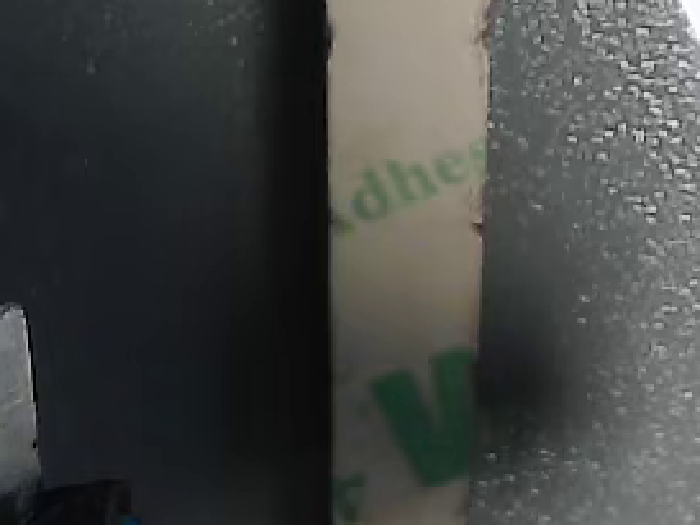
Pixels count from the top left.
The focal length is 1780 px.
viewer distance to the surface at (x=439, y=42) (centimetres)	12.2
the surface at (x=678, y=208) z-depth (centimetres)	13.7
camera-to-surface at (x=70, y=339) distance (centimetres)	13.5
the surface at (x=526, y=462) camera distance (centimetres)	14.7
